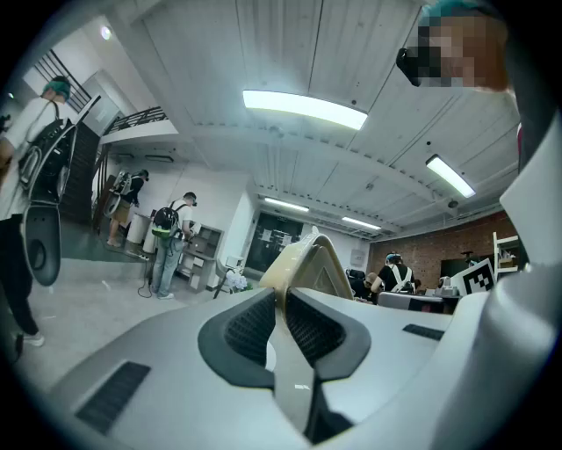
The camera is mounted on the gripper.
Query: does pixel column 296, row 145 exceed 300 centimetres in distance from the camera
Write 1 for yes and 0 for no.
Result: 0
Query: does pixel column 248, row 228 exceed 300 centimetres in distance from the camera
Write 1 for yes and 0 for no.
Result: 1
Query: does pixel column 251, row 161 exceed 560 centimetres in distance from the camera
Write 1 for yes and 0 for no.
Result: 0
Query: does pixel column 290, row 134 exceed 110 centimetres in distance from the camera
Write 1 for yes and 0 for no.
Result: 1
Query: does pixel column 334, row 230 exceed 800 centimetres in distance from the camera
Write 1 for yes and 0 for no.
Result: 0
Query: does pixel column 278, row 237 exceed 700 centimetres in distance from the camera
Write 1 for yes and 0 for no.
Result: 0
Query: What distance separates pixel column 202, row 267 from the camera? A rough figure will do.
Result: About 235 centimetres
